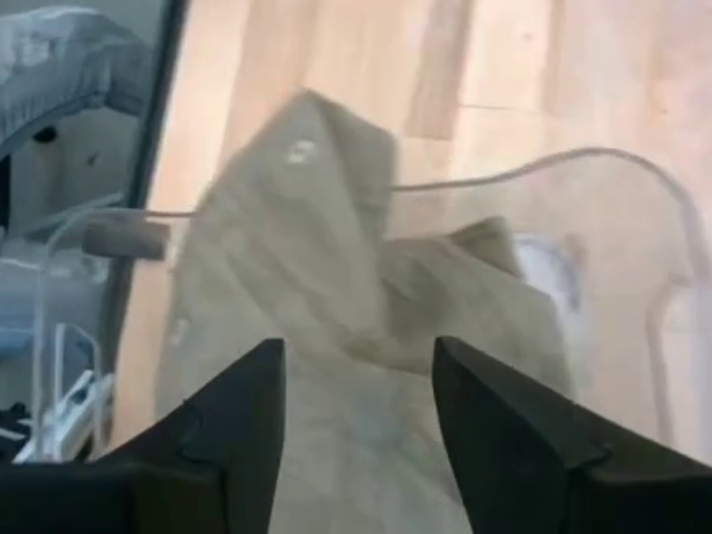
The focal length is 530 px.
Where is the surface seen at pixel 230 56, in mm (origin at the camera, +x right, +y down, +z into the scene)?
(-81, -136, 332)

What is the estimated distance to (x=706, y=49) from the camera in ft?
0.933

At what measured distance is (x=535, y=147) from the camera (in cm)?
29.2

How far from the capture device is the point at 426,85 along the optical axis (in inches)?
12.09

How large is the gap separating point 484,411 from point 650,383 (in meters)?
0.226

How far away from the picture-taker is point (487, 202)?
0.958 ft

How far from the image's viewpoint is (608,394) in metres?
0.269

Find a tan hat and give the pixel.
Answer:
(320,282)

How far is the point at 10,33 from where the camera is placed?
0.642 m

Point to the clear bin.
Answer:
(629, 184)

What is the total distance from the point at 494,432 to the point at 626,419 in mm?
224

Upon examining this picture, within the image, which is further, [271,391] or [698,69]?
[698,69]

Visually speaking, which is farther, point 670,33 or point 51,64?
point 51,64

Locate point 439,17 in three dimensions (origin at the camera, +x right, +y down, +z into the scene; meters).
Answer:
(0.048, -0.146, 0.311)

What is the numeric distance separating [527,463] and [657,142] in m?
0.265

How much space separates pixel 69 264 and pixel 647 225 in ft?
2.026

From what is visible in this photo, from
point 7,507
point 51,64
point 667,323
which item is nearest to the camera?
point 7,507

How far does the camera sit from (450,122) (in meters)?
0.302

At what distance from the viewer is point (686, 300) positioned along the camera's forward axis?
0.270m
